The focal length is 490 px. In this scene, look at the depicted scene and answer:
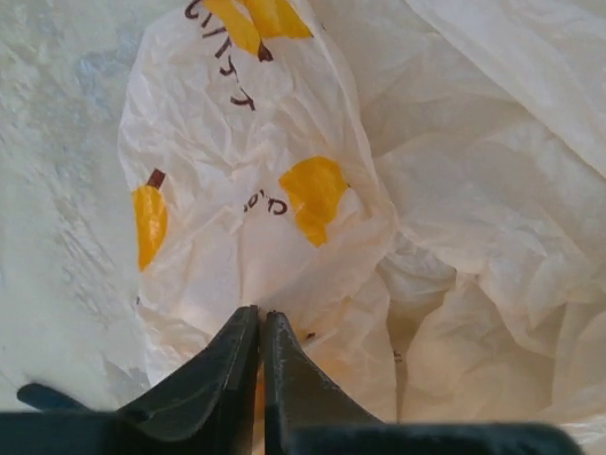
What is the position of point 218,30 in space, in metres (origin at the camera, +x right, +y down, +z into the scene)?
(-0.027, -0.063, 0.158)

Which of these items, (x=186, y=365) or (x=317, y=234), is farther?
(x=317, y=234)

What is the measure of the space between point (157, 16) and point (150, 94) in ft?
0.227

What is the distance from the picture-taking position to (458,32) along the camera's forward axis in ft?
0.552

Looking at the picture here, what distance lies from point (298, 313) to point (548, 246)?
0.330ft

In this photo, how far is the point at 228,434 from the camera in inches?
3.07

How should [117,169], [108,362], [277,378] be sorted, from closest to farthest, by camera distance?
[277,378], [117,169], [108,362]

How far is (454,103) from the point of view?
18.3 centimetres

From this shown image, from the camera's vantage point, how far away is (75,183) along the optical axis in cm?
29.0

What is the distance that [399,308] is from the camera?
227 mm

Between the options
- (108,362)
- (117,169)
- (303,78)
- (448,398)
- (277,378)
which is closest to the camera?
(277,378)

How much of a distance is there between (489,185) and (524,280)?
0.041m

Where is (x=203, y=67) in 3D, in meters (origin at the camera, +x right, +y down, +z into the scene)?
(-0.033, -0.053, 0.164)

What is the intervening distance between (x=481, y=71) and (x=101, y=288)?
26.2 cm

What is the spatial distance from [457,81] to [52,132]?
0.736 feet

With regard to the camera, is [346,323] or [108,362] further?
[108,362]

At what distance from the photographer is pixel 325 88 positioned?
6.11 inches

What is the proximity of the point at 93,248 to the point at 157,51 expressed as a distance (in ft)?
0.583

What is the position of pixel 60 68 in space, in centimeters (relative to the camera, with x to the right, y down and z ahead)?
(-12.9, -8.4, 25.8)

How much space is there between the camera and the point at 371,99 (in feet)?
0.639

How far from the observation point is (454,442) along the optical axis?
3.3 cm

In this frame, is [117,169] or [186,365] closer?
[186,365]

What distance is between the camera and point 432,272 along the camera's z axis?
0.213m
